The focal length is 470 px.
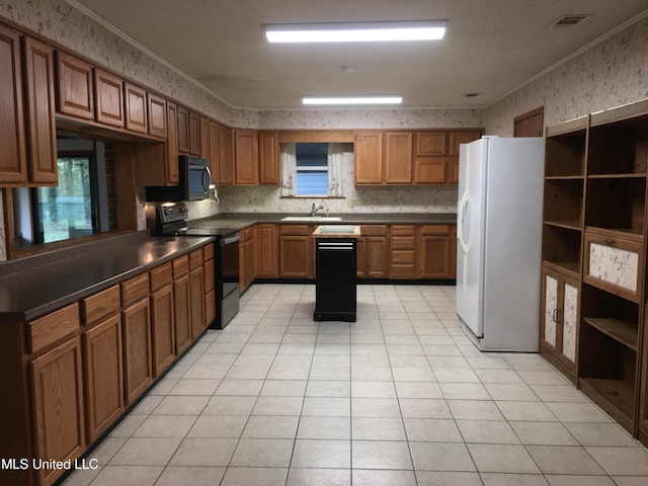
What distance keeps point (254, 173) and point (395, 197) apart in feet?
7.20

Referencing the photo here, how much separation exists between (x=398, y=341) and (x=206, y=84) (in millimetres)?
3577

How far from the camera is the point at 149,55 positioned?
4062mm

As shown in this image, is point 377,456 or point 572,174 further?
point 572,174

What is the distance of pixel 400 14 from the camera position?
3.16 m

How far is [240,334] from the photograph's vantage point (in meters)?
4.46

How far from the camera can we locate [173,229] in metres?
4.79

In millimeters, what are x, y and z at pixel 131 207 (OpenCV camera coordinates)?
(-1737, -324, 4223)

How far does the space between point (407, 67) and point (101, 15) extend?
2741 mm

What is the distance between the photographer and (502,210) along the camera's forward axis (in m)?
3.88

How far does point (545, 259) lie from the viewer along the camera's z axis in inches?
151

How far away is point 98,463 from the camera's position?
236cm

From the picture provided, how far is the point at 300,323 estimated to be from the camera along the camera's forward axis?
4812 millimetres

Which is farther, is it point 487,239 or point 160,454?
point 487,239

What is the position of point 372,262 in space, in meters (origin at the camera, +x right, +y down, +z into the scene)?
(0.69, 0.28, 6.74)

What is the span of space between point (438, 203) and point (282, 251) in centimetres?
254

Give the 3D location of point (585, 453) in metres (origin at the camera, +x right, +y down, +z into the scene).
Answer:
(1.37, 1.10, 2.45)

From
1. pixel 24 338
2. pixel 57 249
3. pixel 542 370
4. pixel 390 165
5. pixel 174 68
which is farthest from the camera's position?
pixel 390 165

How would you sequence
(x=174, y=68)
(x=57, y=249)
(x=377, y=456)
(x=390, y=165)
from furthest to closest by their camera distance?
(x=390, y=165) > (x=174, y=68) > (x=57, y=249) > (x=377, y=456)

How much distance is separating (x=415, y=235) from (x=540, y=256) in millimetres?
2838

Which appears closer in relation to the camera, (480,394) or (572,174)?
(480,394)

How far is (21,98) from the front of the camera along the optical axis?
94.2 inches

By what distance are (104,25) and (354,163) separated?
4229mm
